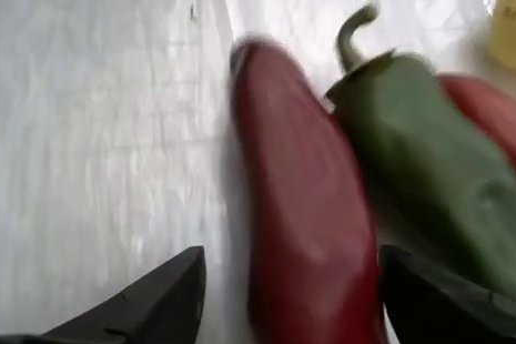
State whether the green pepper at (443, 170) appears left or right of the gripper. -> Right.
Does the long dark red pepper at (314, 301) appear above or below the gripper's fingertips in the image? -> Below.
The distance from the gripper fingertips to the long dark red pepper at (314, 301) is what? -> 1.8 centimetres.
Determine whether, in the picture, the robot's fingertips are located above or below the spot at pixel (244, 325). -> Above.
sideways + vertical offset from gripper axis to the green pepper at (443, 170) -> 4.6 centimetres right / 2.6 centimetres up.
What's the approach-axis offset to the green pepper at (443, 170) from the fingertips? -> 1.0 centimetres.
